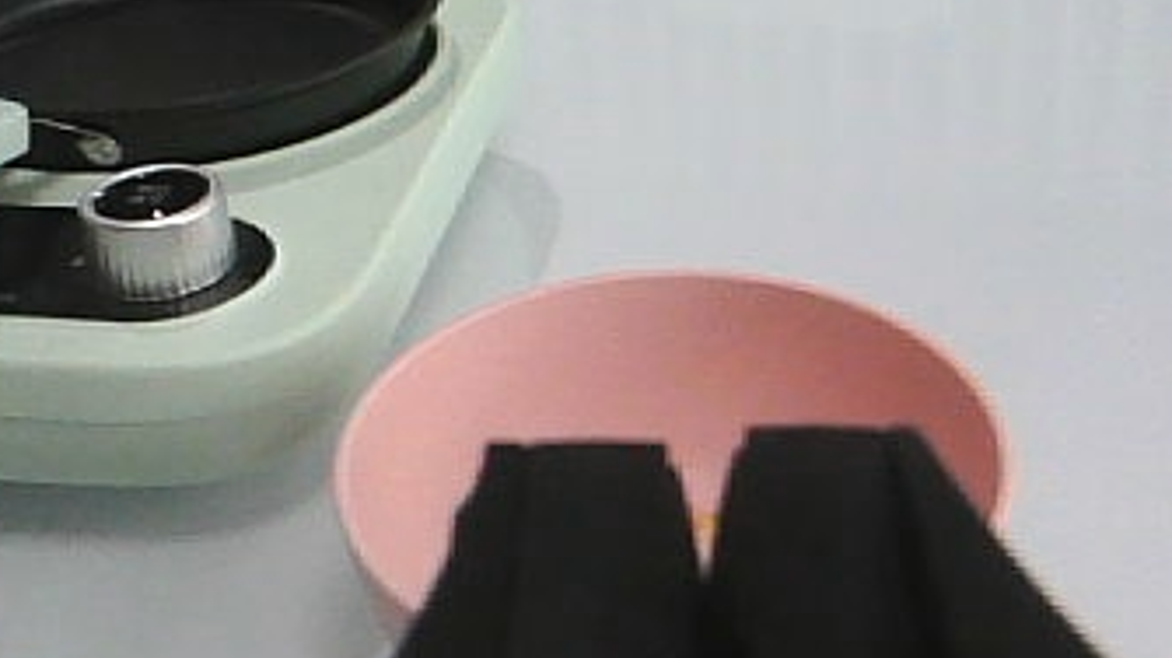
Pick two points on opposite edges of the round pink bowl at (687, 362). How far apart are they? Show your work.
Real size ≈ 13.1 cm
Edges: (332, 476), (960, 368)
Size in the image = √((960 - 332)² + (476 - 368)²) = 637 px
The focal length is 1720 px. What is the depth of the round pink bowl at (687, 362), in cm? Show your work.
Distance = focal length × real size / size in the image = 1720 × 13.1 / 637 = 35.4 cm
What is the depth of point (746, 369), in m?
0.388
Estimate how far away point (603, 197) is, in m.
0.560
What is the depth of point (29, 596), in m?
0.388
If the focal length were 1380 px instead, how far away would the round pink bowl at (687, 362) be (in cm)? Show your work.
Distance = focal length × real size / size in the image = 1380 × 13.1 / 637 = 28.4 cm
